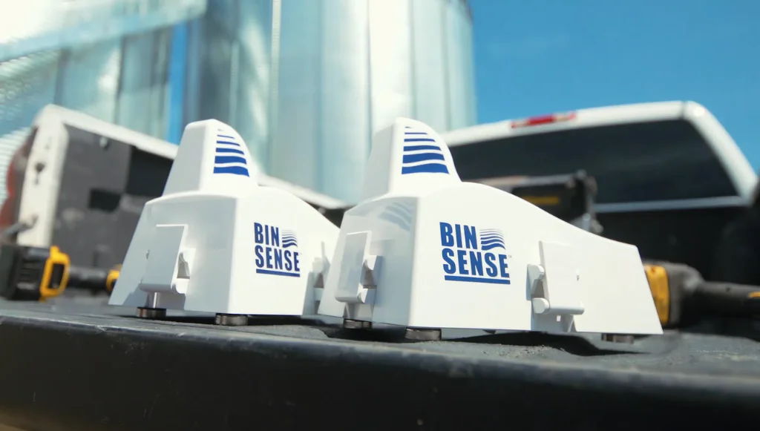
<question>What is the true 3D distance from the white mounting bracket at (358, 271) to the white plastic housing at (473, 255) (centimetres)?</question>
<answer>10.6 cm.</answer>
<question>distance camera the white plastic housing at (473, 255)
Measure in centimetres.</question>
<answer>65.8 cm.</answer>
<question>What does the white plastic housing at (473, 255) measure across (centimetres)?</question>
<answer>16.9 cm.</answer>
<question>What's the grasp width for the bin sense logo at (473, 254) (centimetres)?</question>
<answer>6.8 cm.</answer>
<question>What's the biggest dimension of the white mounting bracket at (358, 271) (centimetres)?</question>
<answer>6.5 cm.</answer>
